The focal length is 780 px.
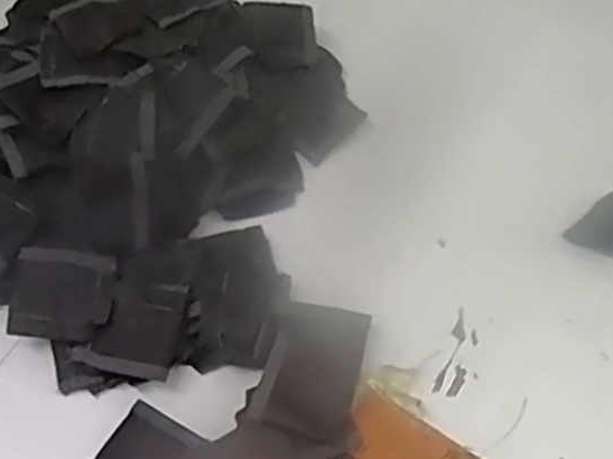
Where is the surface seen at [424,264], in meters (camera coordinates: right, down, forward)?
(0.068, 0.020, 0.453)

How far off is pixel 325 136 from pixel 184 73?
3.78 inches

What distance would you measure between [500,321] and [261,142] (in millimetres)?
174

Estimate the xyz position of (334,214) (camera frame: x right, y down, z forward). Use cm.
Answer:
(1.7, -0.9, 46.9)

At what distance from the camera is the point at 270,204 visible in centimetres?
46.4

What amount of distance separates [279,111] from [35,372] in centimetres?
21.0

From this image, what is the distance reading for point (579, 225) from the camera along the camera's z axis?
1.510ft

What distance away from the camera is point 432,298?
0.440 meters

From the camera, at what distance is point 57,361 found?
41.6 cm

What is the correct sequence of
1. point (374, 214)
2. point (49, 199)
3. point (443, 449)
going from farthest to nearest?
point (374, 214) → point (49, 199) → point (443, 449)

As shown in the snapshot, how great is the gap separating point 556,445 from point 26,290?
0.287 metres

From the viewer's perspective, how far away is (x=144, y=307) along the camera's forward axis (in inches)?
16.21

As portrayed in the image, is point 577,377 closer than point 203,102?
Yes

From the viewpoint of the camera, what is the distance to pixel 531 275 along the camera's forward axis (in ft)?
1.482

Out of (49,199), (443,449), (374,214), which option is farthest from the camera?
(374,214)

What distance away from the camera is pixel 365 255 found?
1.491ft

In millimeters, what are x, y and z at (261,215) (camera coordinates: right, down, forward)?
(-26, -8, 459)

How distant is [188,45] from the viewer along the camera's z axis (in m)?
0.477

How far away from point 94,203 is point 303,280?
12.3cm

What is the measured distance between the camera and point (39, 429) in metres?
0.401

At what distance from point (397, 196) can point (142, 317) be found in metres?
0.171

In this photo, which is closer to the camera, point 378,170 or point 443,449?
point 443,449

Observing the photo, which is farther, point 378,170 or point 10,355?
point 378,170
